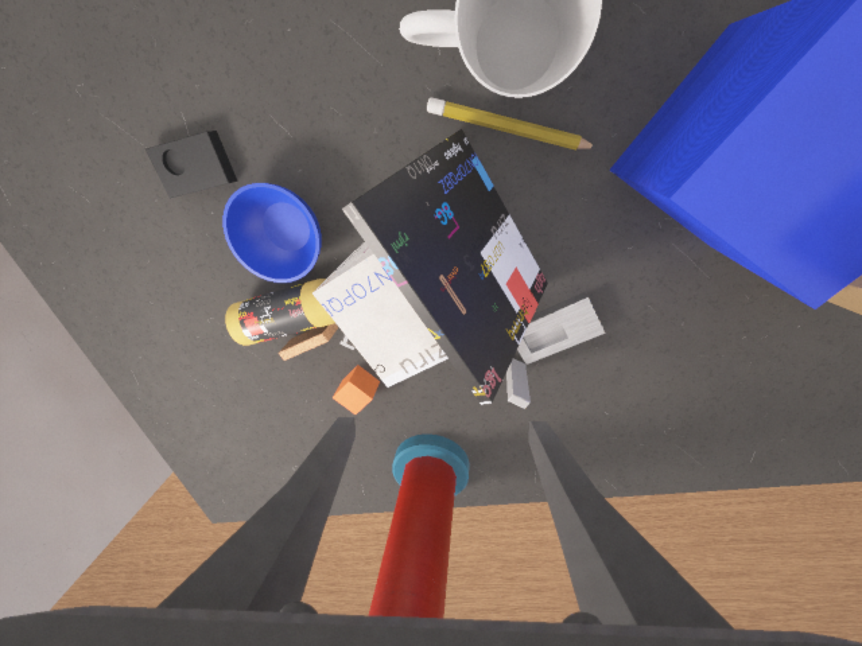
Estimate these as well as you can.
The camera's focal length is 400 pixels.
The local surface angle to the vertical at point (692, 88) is 0°.
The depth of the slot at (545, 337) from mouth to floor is 0.8 centimeters.
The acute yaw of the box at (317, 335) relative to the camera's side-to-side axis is 28°.
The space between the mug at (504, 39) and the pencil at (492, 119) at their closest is 1.5 centimeters.
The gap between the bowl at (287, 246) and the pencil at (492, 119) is 12.0 centimeters.
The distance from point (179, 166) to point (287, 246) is 10.9 centimeters.
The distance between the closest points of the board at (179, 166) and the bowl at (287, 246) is 1.8 centimeters.
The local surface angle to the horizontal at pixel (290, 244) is 2°.
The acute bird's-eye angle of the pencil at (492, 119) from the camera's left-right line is 13°.
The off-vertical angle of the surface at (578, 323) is 90°.
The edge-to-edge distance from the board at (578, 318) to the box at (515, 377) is 0.6 centimeters.
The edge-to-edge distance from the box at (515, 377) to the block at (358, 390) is 13.7 centimeters.
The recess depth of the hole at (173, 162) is 0.5 centimeters.
